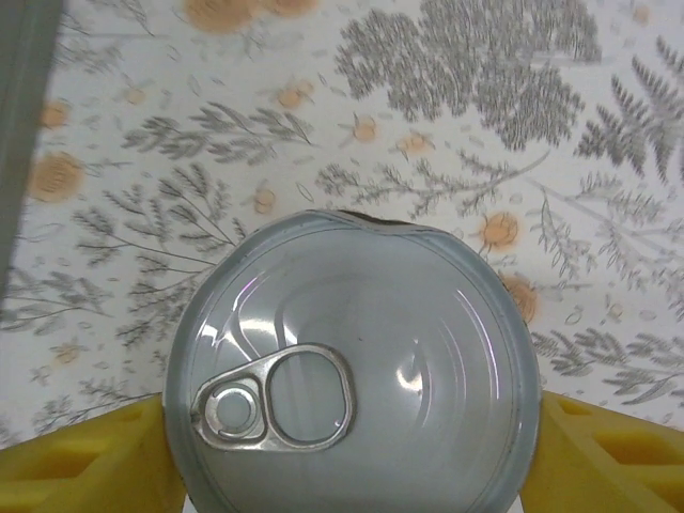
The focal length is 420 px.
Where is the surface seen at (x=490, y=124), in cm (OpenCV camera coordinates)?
(8.2, -7.5, 23.6)

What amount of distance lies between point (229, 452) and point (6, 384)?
20.2cm

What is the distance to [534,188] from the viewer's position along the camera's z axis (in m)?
0.23

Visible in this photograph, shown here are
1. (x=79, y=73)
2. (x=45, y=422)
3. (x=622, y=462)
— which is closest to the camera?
(x=622, y=462)

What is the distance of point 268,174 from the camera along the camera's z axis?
0.762ft

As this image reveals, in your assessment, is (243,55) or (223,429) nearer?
(223,429)

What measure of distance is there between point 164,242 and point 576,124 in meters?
0.24

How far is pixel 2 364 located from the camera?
0.22m

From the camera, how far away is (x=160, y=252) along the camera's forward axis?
0.23m

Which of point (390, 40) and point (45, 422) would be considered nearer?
point (45, 422)

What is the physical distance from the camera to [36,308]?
221mm

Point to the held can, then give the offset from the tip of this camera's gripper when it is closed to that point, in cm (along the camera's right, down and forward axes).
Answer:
(353, 375), offset (0.1, -1.1, -0.7)

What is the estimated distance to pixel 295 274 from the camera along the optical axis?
9.0cm

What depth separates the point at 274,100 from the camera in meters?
0.24

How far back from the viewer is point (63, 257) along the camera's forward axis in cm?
22.5

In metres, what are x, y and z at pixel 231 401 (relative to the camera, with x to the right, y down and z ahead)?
(-0.024, 0.030, 0.086)

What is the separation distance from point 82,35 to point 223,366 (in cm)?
25.7
